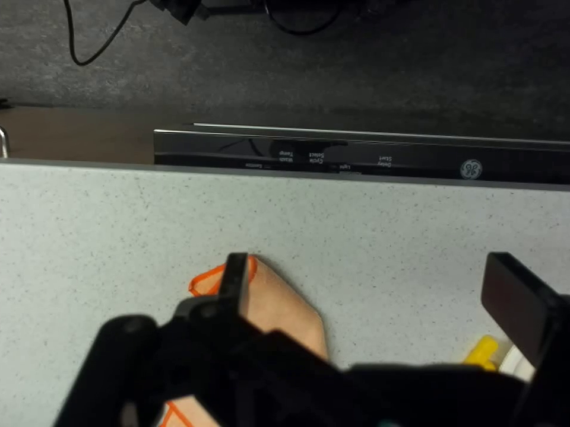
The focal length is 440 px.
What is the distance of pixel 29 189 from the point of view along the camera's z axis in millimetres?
384

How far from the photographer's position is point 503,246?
0.391 metres

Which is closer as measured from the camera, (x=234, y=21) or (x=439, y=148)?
(x=439, y=148)

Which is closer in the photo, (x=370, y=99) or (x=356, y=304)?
(x=356, y=304)

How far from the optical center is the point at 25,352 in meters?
0.435

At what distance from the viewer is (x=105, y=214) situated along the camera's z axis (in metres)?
0.388

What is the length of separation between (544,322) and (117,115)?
1.074 meters

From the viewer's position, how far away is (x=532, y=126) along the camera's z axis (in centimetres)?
113.9

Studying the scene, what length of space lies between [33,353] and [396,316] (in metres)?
0.363

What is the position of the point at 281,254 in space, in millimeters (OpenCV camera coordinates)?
(-4, 38, 397)

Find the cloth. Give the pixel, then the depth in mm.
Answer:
[286, 308], 392 mm

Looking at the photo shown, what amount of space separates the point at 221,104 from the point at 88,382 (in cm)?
113.1

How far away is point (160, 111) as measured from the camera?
1.182 metres

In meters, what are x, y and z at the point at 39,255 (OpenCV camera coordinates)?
(-0.229, 0.040, 0.403)

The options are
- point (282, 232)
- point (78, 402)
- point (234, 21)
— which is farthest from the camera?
point (234, 21)

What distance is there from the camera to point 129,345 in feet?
0.328

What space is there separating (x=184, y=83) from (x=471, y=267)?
95.7 centimetres

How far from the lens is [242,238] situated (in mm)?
392
